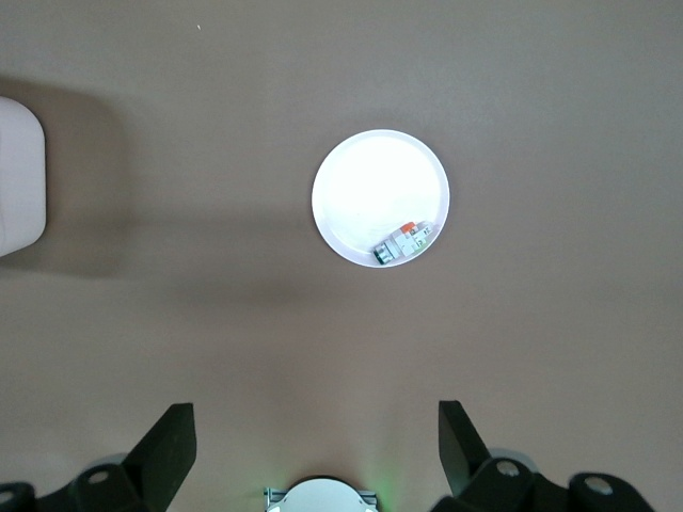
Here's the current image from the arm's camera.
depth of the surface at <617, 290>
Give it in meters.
0.600 meters

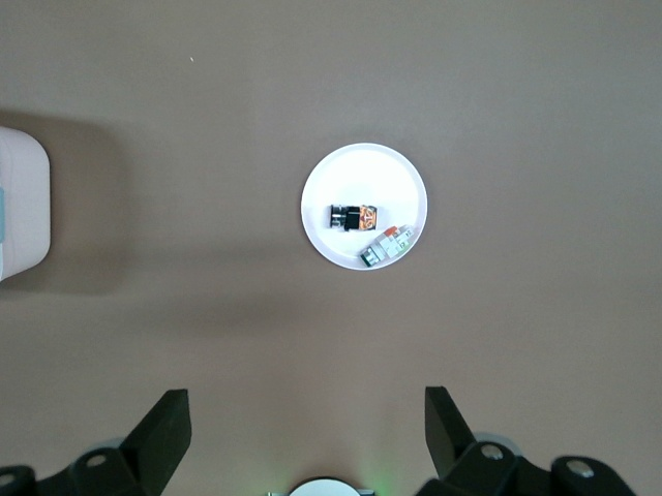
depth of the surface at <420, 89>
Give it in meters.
0.572 meters

